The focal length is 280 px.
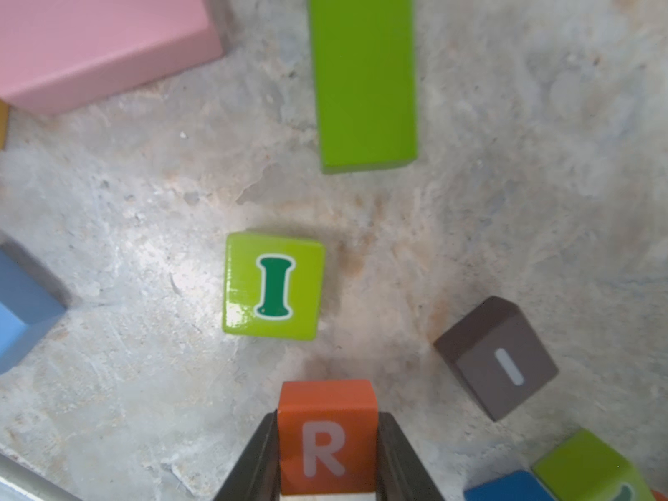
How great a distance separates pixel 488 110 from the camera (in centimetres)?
10.4

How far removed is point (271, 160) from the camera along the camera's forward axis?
9.8 centimetres

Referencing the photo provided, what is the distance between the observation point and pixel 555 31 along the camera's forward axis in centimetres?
10.3

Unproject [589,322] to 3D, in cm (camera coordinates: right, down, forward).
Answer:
(10.5, 2.8, 11.6)

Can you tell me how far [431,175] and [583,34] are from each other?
0.069 m

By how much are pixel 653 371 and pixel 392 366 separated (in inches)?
4.48

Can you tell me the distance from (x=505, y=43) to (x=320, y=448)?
139 millimetres

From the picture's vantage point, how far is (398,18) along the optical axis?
8.4 cm

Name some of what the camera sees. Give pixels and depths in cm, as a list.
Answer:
- brown cube (498,359): 9.7 cm

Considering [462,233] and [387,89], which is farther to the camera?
[462,233]

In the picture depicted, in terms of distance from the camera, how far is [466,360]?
96 millimetres

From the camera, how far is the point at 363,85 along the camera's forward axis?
0.275 ft

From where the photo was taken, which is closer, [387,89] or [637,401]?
[387,89]

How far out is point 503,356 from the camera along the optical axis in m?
0.097

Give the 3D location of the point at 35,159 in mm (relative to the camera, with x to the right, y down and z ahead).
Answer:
(-99, -28, 93)

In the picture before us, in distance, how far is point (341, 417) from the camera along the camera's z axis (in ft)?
0.264

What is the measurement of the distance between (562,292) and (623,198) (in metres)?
0.040
